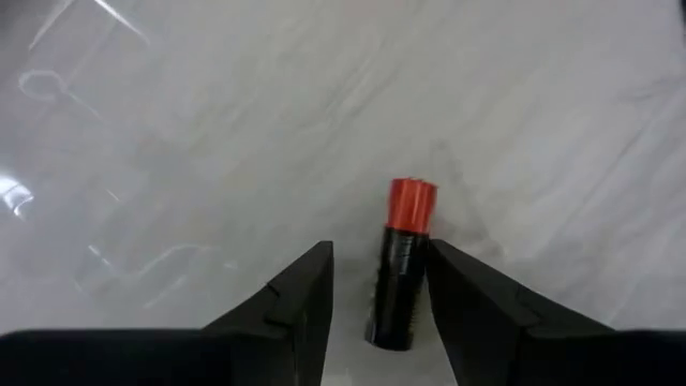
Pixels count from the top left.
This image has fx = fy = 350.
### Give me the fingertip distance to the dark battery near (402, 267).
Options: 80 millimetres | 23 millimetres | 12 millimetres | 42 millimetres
12 millimetres

